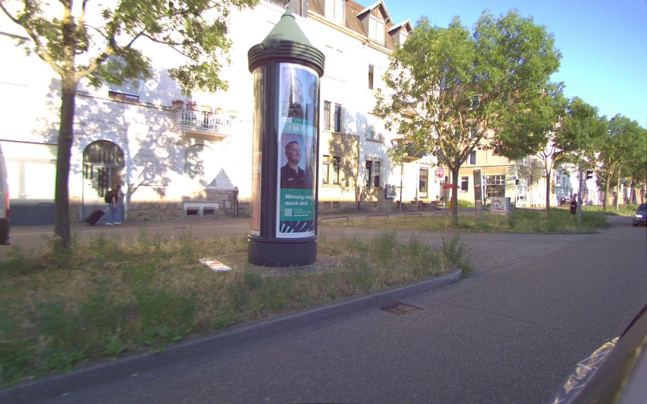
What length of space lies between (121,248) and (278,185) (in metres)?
3.83

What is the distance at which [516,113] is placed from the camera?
13.0 m

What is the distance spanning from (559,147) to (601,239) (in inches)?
610

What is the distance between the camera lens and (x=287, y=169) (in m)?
6.75

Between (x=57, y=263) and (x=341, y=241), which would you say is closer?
(x=57, y=263)

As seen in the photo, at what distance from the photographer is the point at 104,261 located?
569 cm

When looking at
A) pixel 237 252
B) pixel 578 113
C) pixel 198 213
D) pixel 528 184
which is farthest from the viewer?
pixel 528 184

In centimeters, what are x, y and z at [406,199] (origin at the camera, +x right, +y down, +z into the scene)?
(700, 6, 2688)

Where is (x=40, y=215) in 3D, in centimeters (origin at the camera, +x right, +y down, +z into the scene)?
(-1072, 64, 1286)

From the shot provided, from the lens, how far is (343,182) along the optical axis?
73.2 ft

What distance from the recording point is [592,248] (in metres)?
10.1

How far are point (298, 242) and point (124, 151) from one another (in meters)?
11.4

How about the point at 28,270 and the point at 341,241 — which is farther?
the point at 341,241

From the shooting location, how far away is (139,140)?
1476cm

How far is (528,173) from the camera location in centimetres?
4272

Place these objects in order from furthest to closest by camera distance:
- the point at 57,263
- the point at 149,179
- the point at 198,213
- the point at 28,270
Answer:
1. the point at 198,213
2. the point at 149,179
3. the point at 57,263
4. the point at 28,270

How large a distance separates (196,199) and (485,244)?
12664mm

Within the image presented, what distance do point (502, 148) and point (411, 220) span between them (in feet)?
17.8

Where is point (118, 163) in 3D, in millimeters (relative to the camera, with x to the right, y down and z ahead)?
(-8690, -1453, 14445)

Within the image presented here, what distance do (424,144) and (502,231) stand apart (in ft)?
21.1

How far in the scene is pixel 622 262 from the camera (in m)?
7.87

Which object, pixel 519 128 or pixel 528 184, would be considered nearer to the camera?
pixel 519 128

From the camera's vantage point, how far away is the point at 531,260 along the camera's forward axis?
26.9ft
